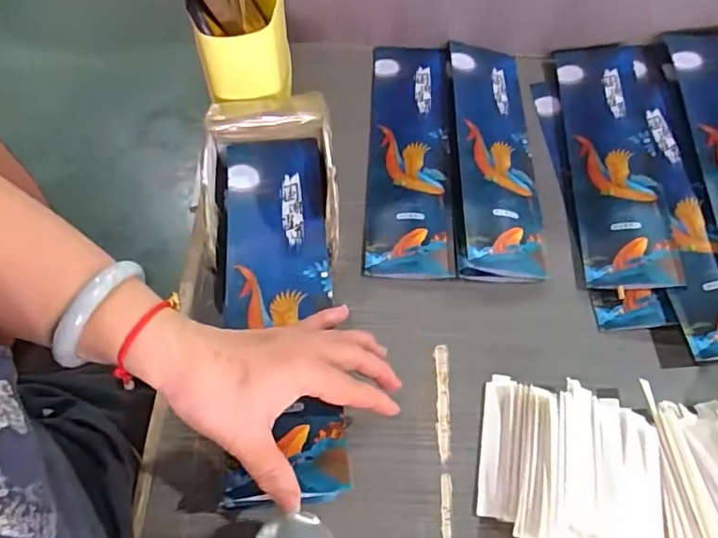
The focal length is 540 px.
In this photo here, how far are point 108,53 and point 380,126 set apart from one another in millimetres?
1473

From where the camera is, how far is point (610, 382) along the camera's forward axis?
0.403 meters

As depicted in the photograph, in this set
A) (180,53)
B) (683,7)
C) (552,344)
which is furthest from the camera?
(180,53)

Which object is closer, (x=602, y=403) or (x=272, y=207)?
(x=602, y=403)

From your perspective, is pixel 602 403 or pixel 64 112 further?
pixel 64 112

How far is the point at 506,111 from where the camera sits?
1.722 feet

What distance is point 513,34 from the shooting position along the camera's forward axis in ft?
1.808

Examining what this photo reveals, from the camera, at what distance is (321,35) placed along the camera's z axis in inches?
22.52

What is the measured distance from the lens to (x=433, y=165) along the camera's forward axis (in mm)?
493

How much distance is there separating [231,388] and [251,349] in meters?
0.025

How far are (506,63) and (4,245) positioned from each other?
48.8 centimetres

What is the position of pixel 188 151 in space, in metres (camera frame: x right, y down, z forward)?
(-0.429, -0.295, 1.358)

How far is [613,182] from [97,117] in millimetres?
1532

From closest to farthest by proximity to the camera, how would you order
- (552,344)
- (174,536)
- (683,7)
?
(174,536)
(552,344)
(683,7)

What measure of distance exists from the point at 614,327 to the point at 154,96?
1458 mm

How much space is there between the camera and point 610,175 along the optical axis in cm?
47.4

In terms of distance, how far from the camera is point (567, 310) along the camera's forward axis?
0.431 m

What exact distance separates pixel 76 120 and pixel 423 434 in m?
1.594

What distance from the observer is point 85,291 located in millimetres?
296

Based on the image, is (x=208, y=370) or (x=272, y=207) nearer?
(x=208, y=370)

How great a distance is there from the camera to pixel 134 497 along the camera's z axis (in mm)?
358

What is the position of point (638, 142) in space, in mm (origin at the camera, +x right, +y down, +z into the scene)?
(258, -117, 489)

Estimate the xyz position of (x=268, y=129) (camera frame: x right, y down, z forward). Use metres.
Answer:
(-0.075, -0.116, 0.447)
